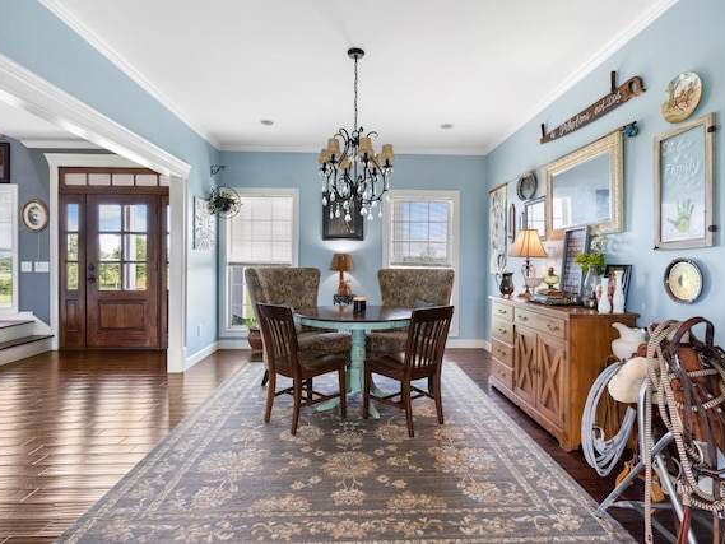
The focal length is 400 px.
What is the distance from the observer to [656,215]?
2.43 metres

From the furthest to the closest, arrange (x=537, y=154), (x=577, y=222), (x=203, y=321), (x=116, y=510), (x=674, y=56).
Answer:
(x=203, y=321), (x=537, y=154), (x=577, y=222), (x=674, y=56), (x=116, y=510)

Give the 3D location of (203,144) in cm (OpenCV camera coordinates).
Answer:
(-195, -157, 501)

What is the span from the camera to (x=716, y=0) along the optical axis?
2006mm

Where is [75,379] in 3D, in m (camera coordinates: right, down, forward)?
(-2.85, 1.07, 4.10)

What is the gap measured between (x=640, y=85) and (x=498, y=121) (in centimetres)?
204

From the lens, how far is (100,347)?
5428mm

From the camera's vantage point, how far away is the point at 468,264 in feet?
18.1

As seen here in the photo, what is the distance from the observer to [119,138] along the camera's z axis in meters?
3.19

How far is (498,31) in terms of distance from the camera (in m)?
2.75

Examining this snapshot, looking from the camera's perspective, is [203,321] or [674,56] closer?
[674,56]

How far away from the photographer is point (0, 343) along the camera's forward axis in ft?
15.9

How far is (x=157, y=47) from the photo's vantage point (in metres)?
3.06

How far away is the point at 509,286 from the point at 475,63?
194 cm

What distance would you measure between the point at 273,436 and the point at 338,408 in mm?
650

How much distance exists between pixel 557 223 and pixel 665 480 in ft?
8.40

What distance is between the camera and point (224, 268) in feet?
18.2

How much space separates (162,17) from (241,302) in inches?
144

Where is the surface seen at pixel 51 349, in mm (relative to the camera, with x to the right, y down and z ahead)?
(-4034, 1009, 5358)

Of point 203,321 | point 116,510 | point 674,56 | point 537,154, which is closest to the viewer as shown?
point 116,510

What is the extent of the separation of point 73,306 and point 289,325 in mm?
4273

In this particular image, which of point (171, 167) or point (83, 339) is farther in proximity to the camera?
point (83, 339)

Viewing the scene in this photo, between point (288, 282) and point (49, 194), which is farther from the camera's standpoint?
point (49, 194)
